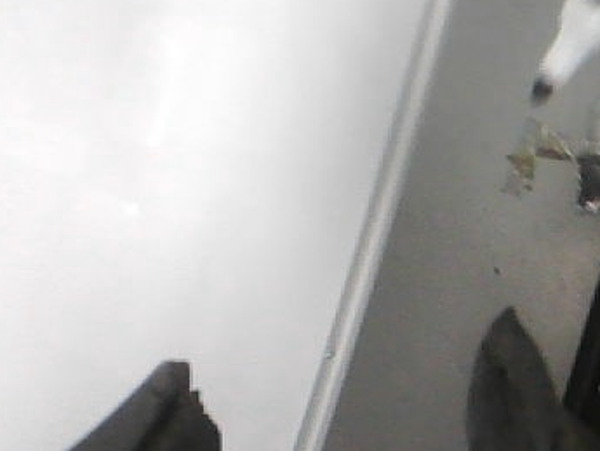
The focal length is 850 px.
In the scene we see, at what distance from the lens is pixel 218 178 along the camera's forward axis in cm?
33.6

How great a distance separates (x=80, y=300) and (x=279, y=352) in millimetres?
102

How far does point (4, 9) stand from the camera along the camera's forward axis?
0.878ft

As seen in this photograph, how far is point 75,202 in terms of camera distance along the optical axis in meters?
0.30

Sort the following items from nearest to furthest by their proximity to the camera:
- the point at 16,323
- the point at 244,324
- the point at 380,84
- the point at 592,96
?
the point at 16,323 → the point at 244,324 → the point at 380,84 → the point at 592,96

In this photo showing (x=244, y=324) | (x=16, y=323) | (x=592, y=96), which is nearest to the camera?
(x=16, y=323)

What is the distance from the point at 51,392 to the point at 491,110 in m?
0.88

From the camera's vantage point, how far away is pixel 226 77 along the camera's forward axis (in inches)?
12.98

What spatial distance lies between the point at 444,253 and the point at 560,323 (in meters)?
0.17

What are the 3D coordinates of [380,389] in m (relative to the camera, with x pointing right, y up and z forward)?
(0.102, -0.208, 1.079)

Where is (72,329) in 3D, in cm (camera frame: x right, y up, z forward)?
(-8.0, -3.7, 30.4)

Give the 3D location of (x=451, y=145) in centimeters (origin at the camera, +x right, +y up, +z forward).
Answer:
(19.6, 10.4, 109.7)

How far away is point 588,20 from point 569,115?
958 mm

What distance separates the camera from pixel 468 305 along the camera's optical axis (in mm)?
1074

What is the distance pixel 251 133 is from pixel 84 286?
3.53 inches

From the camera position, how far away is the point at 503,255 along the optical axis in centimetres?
107.4

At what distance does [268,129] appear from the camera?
34.9 centimetres

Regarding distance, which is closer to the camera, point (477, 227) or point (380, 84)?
point (380, 84)

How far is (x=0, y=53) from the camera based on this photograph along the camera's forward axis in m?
0.27

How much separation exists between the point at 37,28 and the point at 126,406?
0.652ft

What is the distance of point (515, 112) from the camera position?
1.09 metres

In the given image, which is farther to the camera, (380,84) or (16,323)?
(380,84)

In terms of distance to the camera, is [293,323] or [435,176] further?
[435,176]
